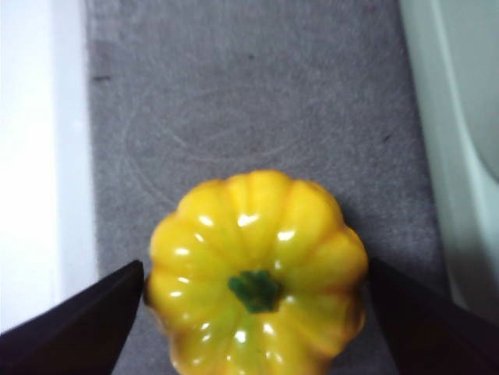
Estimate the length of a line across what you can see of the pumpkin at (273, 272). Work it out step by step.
Physical span ≈ 6.9 cm
Opposite edges: (150, 272), (366, 272)
Apparent span = 366 − 150 = 216 px
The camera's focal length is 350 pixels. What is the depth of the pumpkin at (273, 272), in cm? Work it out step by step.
Depth = focal length × physical span / apparent span = 350 × 6.9 / 216 = 11.2 cm
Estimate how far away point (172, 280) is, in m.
0.11
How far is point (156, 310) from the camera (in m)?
0.11
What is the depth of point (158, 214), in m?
0.17
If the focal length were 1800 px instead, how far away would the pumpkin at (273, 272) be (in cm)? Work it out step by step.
Depth = focal length × physical span / apparent span = 1800 × 6.9 / 216 = 57.5 cm
